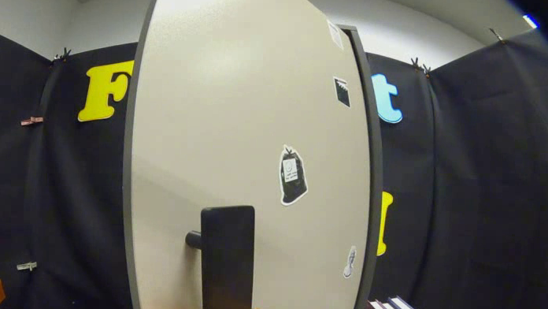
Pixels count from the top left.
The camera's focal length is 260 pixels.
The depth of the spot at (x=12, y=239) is 0.531 m.
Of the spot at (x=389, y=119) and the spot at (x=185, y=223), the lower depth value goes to the spot at (x=185, y=223).
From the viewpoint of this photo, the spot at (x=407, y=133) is 1.011 m away.
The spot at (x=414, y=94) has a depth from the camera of 1.060 m.
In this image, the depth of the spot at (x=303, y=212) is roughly 0.234 m.
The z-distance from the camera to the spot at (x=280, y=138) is 0.214 m.
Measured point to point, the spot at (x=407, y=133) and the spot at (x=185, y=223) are 1.101 m apart.
